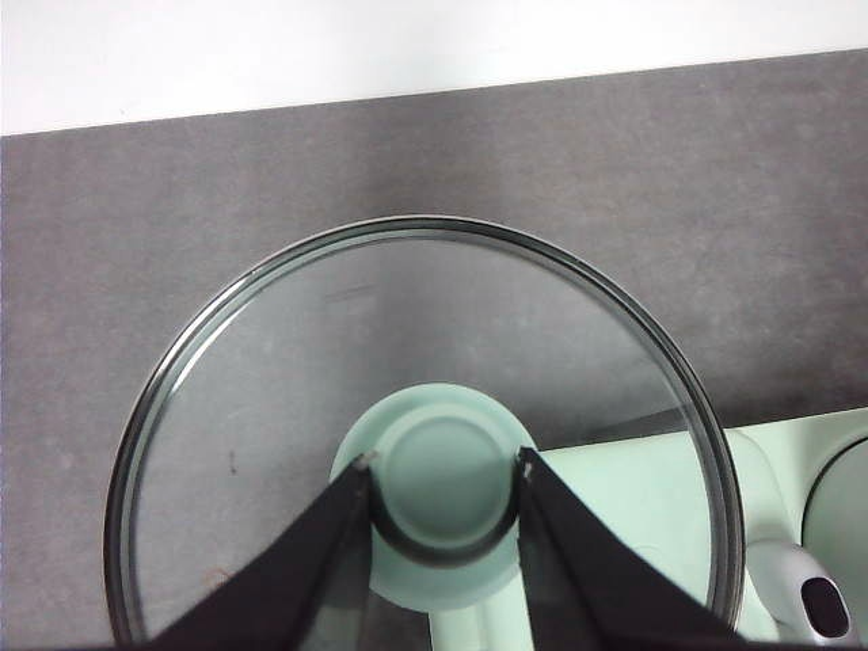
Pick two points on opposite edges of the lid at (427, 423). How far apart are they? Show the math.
Actual span: about 15.7 cm
Edge pixels: (124, 433), (713, 415)
Span in pixels = sqrt((713 - 124)^2 + (433 - 415)^2) = 589 px
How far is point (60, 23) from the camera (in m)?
0.394
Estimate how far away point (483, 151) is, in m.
0.495
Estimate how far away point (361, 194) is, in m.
0.478
